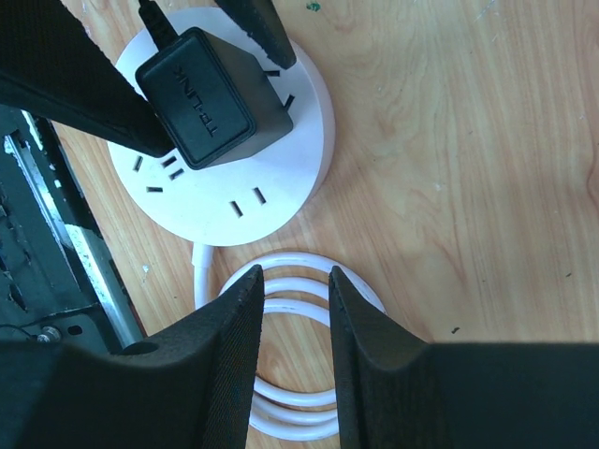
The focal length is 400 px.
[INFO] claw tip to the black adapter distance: 0.07 metres
